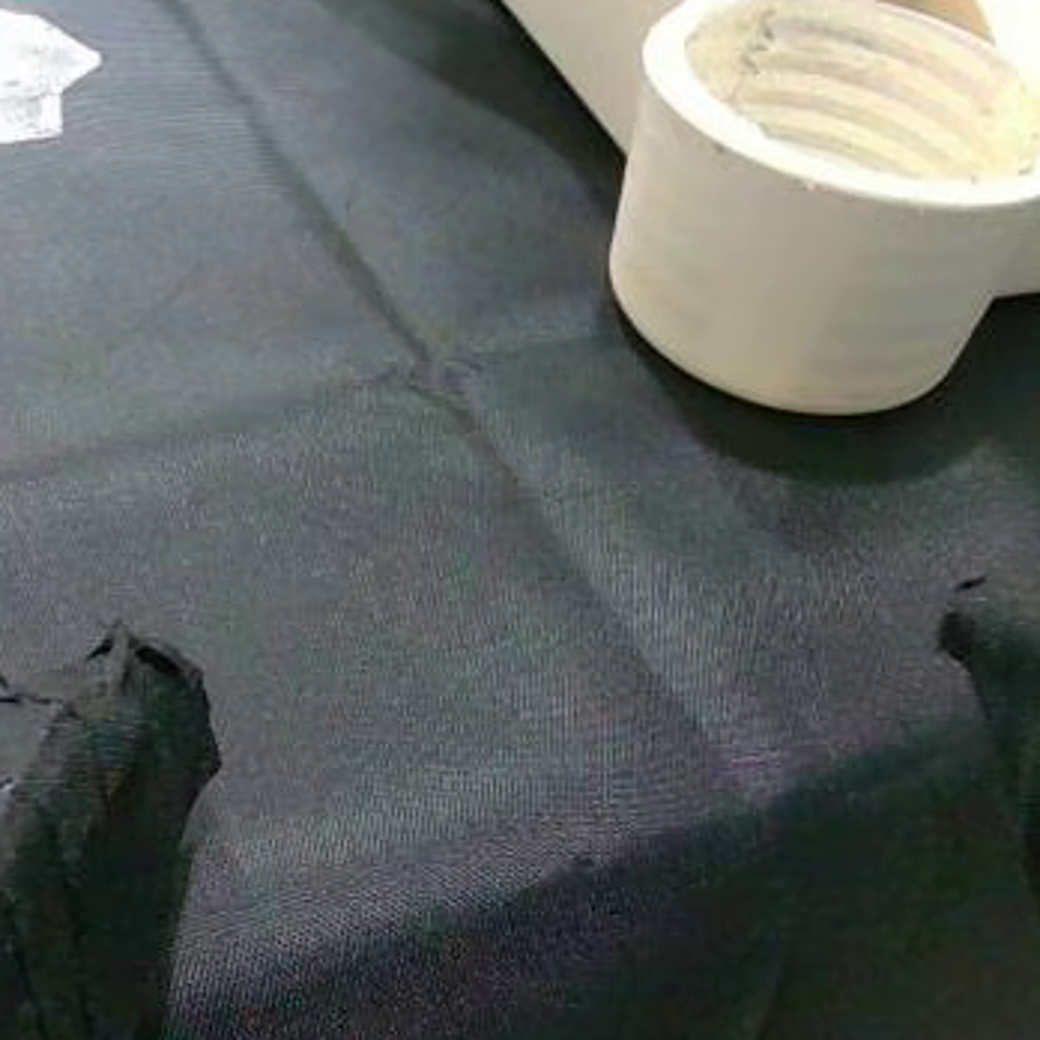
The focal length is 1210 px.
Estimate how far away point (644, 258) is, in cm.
16.0
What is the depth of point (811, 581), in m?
0.153
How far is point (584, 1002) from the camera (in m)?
0.123
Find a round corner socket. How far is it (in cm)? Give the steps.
Location: (808, 216)
Opposite edges: (630, 156), (1015, 252)
Size in pixels = sqrt((1015 - 630)^2 + (252 - 156)^2) = 397 px
True size ≈ 5.1 cm
Depth = focal length * true size / size in pixels = 1210 * 5.1 / 397 = 15.5 cm
